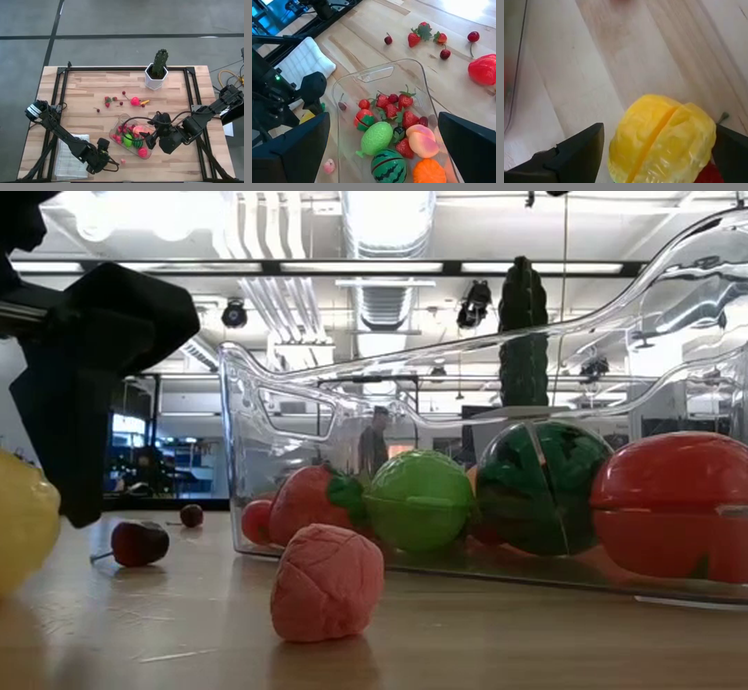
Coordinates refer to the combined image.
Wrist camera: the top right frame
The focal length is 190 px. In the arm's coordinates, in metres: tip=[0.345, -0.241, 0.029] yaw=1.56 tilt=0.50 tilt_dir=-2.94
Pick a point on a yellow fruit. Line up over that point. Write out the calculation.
Yellow fruit: at (661, 146)
Spot straight below the gripper: (656, 131)
Gap right in the picture ≈ 0.003 m
Gap up in the picture ≈ -0.006 m
Picture right, in the arm's axes = (cos(yaw), sin(yaw)) = (cos(1.56), sin(1.56)) = (0.011, 1.000)
Picture up, in the arm's axes = (-sin(yaw), cos(yaw)) = (-1.000, 0.011)
Move = gap right × picture right + gap up × picture up = 0.003 × (0.011, 1.000) + (-0.006) × (-1.000, 0.011) = (0.006, 0.003) m
New position = tip + move = (0.345, -0.241) + (0.006, 0.003) = (0.351, -0.238) m
Distance to move = √(0.006² + 0.003²) = 0.007 m
Lined up before moving (within 0.02 m)? 0.007 < 0.02, so yes
